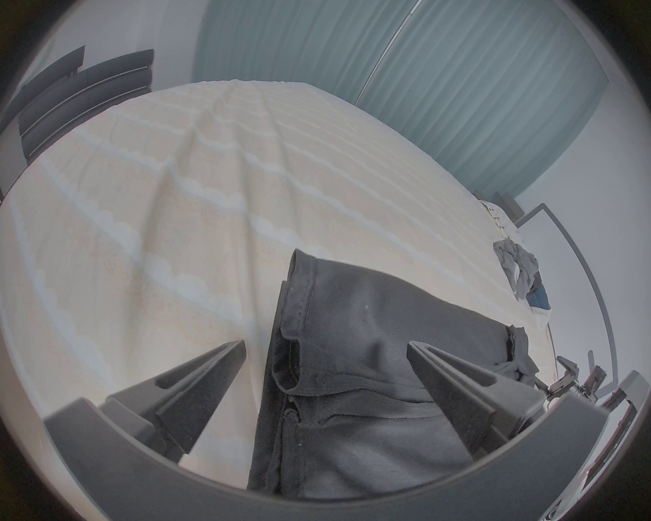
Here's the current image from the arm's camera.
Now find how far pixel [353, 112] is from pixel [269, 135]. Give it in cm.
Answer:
66.5cm
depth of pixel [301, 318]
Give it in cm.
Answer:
10.9cm
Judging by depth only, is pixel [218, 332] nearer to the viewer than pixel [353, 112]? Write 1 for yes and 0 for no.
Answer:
1
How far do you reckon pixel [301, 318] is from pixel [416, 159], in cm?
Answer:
75.4cm
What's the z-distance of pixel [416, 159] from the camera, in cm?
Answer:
58.8cm
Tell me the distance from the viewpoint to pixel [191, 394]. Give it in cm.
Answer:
4.3cm
